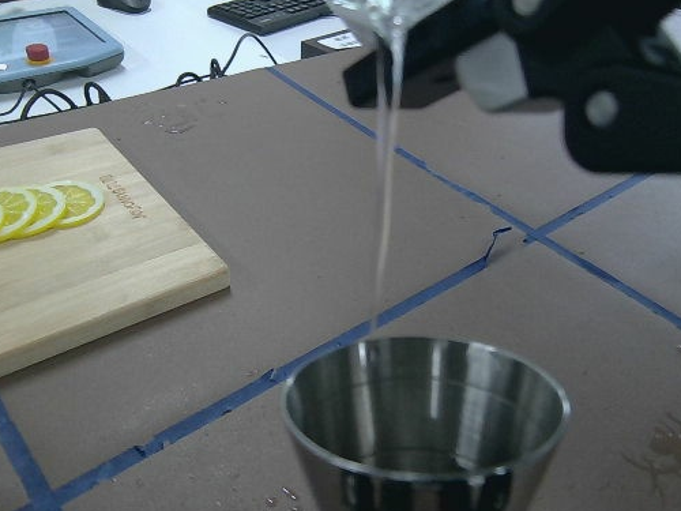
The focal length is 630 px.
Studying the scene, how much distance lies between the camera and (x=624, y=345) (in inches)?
16.60

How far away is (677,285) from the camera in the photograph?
18.80 inches

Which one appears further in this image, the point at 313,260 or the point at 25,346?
the point at 313,260

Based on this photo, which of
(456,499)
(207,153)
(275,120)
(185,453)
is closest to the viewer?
(456,499)

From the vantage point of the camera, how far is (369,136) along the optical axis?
0.635m

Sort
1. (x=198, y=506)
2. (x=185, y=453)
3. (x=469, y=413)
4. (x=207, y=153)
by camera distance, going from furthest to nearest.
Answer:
(x=207, y=153)
(x=185, y=453)
(x=198, y=506)
(x=469, y=413)

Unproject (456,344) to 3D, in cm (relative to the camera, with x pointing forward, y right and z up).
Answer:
(15.7, 2.9, -2.2)

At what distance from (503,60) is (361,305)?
13.14 inches

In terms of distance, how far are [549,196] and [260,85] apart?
342mm

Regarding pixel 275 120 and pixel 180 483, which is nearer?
pixel 180 483

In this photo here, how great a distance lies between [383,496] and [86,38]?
3.349 ft

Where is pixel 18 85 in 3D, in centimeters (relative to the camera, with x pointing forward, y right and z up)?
(87.1, -43.5, 23.0)

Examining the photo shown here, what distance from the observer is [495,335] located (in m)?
0.421

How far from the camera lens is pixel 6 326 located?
377mm

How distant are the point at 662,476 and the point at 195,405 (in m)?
0.262

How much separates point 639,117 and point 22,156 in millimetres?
531

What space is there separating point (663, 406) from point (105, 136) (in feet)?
1.587

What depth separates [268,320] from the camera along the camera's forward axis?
41.8cm

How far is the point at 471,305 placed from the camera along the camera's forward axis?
44.3 centimetres

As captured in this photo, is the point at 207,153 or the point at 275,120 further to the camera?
the point at 275,120

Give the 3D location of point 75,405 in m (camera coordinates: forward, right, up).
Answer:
(0.355, -0.147, -0.083)

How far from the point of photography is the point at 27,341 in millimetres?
369

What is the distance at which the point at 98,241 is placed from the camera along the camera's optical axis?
17.49 inches
